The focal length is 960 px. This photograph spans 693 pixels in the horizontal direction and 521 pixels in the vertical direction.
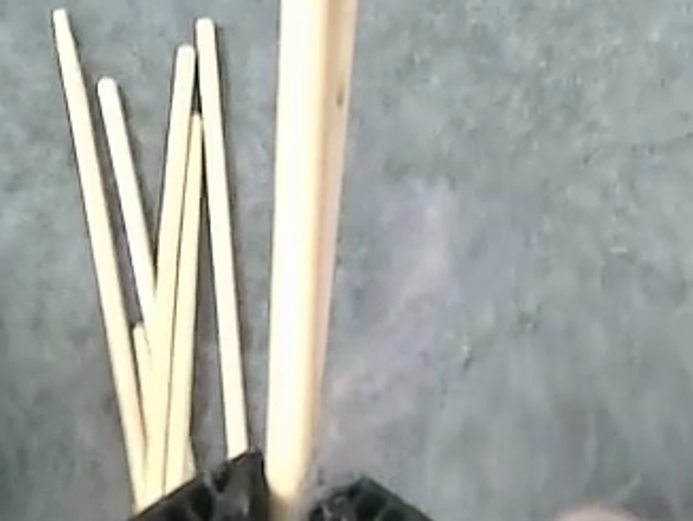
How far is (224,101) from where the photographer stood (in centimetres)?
29.7

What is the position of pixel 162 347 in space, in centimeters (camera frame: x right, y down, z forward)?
(-5.4, 2.5, 27.9)

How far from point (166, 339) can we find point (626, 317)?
0.458 feet

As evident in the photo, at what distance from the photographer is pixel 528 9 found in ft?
1.032

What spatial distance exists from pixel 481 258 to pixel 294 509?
0.585ft

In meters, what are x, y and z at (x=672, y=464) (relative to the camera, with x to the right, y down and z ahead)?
(0.099, 0.062, 0.292)

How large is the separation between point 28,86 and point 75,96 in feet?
0.046

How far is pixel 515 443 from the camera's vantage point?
28.7cm

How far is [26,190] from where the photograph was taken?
0.284 m

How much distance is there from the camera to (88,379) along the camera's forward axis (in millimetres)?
276

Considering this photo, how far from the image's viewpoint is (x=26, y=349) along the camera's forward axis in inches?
10.84

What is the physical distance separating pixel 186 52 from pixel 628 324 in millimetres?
159

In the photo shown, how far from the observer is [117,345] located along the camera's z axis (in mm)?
278

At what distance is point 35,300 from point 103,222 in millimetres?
30

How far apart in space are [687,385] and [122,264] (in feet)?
0.574

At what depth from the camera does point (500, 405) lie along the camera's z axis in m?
0.288

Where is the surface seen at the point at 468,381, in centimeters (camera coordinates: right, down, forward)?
(3.7, 3.6, 28.9)

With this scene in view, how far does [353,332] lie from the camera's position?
0.287m
